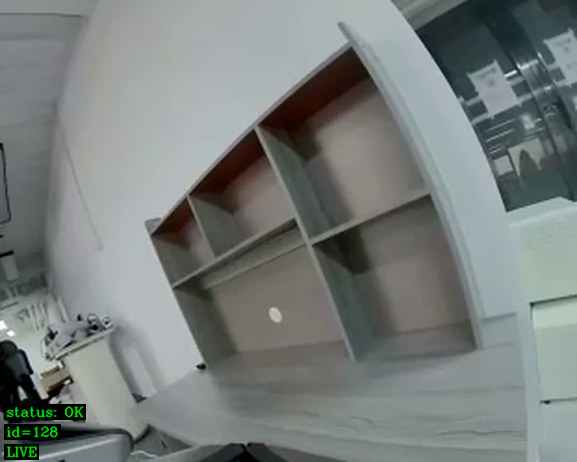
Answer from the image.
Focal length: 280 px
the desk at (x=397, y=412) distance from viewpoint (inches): 12.6
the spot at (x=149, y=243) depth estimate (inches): 48.1
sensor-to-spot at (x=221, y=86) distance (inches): 32.0
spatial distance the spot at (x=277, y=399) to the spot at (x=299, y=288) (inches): 13.1
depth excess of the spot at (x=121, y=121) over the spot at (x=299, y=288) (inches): 17.0
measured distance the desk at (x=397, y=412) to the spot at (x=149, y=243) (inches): 48.1
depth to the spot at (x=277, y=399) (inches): 19.1
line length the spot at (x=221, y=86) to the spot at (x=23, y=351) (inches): 121.9
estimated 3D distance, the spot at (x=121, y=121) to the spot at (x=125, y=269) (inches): 32.0
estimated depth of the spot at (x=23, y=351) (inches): 74.8
